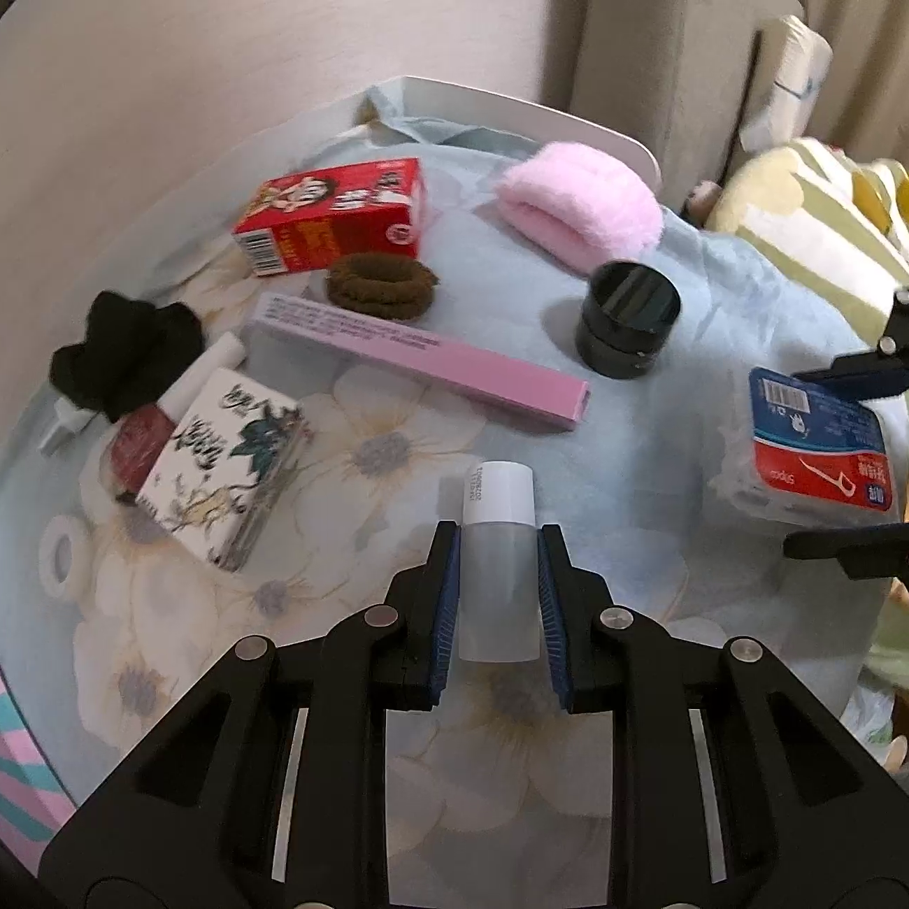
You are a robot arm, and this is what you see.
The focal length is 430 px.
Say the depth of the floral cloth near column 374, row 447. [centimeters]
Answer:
About 13.7 cm.
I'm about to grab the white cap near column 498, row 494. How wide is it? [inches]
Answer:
About 0.8 in.
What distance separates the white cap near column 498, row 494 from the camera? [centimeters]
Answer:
About 11.8 cm.
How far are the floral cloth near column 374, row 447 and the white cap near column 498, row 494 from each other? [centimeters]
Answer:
About 4.7 cm.
